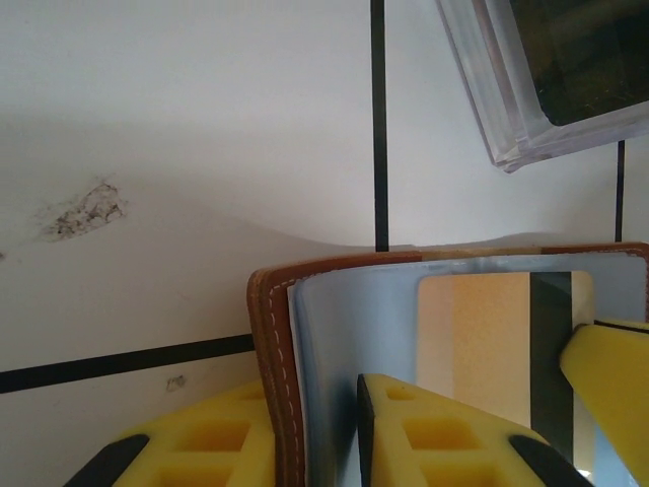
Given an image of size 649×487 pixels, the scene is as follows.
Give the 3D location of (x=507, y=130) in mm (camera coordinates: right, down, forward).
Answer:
(54, -34, 117)

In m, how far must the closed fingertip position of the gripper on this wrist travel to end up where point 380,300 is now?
0.03

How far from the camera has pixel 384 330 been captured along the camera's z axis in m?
0.10

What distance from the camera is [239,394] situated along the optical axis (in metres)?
0.08

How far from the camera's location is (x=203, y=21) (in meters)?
0.08

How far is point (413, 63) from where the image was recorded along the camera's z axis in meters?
0.10

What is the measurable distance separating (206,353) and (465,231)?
76 millimetres

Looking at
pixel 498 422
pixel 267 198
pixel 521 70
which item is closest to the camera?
pixel 498 422

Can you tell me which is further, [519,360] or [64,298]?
[519,360]

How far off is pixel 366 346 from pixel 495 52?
0.09m

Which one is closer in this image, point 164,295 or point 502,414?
point 164,295

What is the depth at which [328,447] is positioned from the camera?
79mm

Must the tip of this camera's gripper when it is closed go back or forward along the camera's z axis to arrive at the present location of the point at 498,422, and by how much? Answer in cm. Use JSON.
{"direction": "back", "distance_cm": 2.7}

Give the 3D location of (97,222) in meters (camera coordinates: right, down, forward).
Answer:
(-0.043, -0.004, 0.076)

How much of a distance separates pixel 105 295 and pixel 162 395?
24mm

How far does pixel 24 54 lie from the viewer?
7.0 centimetres

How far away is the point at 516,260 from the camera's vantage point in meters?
0.11

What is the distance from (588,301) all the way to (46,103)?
0.14 meters

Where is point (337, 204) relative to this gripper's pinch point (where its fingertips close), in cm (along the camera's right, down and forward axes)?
(0.2, -4.4, 0.3)

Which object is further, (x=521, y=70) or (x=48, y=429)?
(x=521, y=70)

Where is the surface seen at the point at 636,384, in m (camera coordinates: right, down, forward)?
(0.073, 0.032, 0.093)

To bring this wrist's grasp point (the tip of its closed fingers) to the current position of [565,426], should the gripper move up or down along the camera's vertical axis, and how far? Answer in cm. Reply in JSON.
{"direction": "down", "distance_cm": 1.7}

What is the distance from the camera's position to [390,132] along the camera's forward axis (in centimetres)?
10.1

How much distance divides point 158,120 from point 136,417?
60 mm

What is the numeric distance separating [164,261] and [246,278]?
0.02m

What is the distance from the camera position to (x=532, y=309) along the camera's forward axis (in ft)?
0.36

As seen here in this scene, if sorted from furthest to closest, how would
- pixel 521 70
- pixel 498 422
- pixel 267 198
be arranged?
pixel 521 70
pixel 267 198
pixel 498 422
